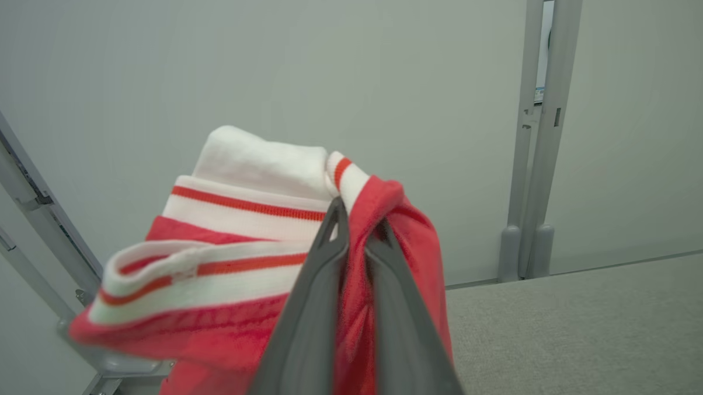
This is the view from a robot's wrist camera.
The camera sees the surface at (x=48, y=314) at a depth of 0.58 m.
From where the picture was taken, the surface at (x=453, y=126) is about 0.53 m away.
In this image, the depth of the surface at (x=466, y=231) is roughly 0.64 m.
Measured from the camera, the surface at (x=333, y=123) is 0.53 m away.
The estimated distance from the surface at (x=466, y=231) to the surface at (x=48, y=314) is 0.93 m.
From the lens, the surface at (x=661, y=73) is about 0.47 m away.
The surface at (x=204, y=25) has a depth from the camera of 0.45 m.
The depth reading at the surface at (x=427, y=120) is 0.52 m.
